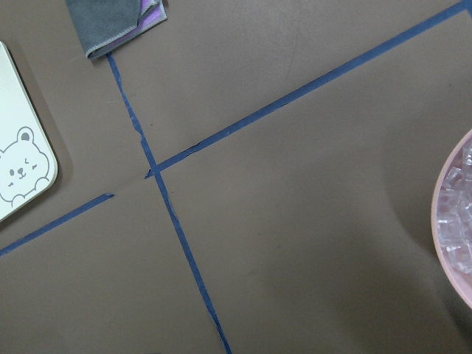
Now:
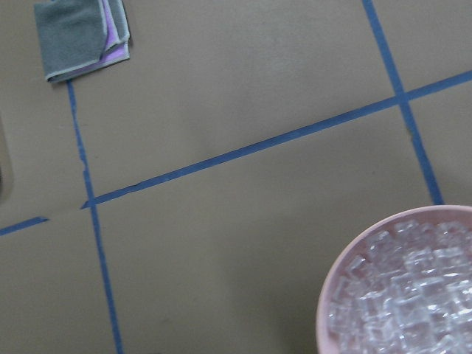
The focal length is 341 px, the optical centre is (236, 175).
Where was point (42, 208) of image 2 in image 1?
[106, 185]
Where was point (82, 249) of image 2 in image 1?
[154, 217]
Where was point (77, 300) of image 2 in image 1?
[158, 267]
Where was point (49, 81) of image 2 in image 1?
[89, 58]
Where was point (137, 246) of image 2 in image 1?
[209, 205]
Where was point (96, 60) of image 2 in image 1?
[134, 26]
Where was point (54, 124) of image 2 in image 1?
[102, 100]
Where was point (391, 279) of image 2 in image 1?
out of view
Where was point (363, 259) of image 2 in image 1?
[459, 169]
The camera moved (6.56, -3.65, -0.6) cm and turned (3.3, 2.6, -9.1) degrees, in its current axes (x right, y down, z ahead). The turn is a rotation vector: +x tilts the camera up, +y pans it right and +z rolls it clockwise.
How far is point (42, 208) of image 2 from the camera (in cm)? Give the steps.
Same point in image 1: (106, 185)
Lens distortion: small
With the camera's turn undone = (106, 185) rotated by (-3.3, -2.6, 9.1) degrees = (86, 183)
Parallax in x = 86 - 42 = 44 px
Pixels from centre = 86 - 236 = -150 px
Depth = (focal length * move right - pixels from centre * move ahead) / parallax = (341 * 6.56 - (-150) * (-0.6)) / 44 = (2236.96 - 90) / 44 = 2146.96 / 44 = 48.8 cm
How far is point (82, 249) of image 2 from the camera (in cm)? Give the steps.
Same point in image 1: (154, 217)
Lens distortion: small
With the camera's turn undone = (154, 217) rotated by (-3.3, -2.6, 9.1) degrees = (129, 223)
Parallax in x = 129 - 82 = 47 px
Pixels from centre = 129 - 236 = -107 px
Depth = (focal length * move right - pixels from centre * move ahead) / parallax = (341 * 6.56 - (-107) * (-0.6)) / 47 = (2236.96 - 64.2) / 47 = 2172.76 / 47 = 46.2 cm
